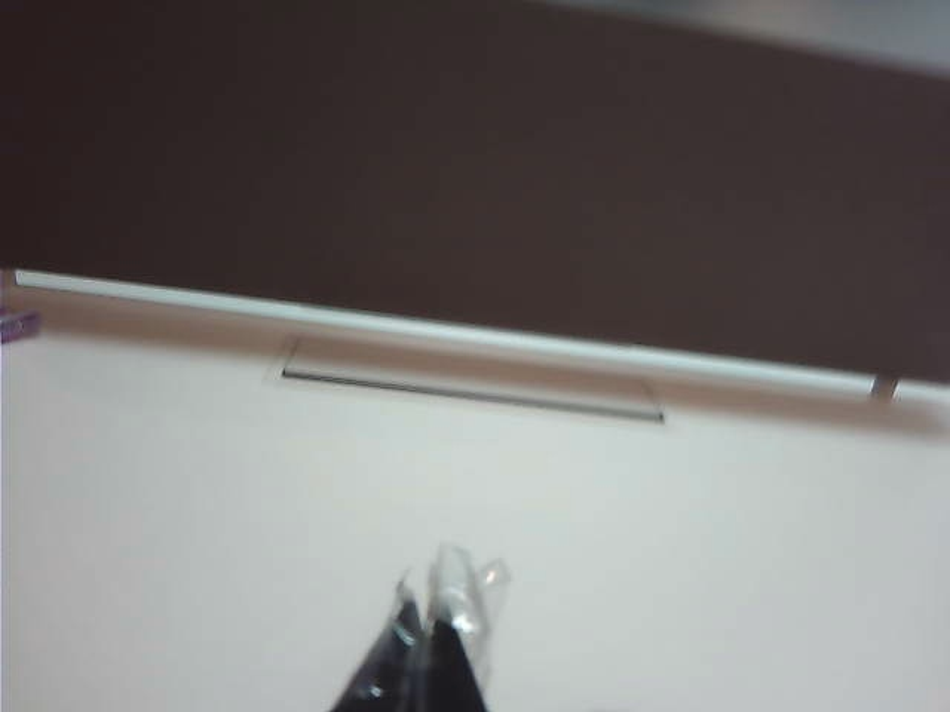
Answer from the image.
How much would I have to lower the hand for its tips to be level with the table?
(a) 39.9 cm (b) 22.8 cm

(b)

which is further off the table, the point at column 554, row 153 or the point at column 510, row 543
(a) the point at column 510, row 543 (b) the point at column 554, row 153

(b)

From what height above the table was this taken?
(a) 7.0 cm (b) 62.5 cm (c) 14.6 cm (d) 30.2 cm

(d)

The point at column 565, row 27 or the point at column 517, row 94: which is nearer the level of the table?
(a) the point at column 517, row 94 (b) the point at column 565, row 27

(a)

